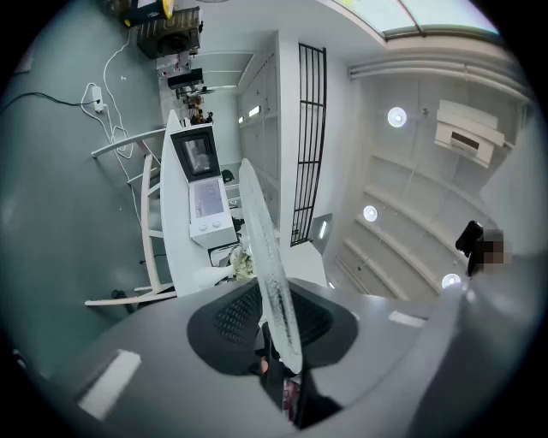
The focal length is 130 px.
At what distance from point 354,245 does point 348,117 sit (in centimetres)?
472.2

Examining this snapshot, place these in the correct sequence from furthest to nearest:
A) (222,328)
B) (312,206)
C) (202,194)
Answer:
(312,206) → (202,194) → (222,328)

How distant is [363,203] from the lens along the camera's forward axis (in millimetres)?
4350

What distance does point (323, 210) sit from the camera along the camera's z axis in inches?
178.78

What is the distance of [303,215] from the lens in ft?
14.228

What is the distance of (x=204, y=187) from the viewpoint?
86.0 centimetres

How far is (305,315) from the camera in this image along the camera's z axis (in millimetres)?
77

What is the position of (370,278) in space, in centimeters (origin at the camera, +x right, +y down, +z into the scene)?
(389.0, 236.8, 410.5)

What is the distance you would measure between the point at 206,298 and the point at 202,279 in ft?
2.301

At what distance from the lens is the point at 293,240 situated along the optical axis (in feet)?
15.956

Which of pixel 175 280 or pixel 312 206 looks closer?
pixel 175 280

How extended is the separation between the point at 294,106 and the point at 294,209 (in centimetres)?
263.3

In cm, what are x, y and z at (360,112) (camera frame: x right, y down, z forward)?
(270.9, -325.3, 283.0)

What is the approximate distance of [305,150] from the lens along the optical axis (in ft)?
10.277

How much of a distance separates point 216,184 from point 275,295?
3.067 ft

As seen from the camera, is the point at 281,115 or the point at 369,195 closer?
the point at 281,115

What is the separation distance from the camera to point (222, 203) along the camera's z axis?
80.6 centimetres
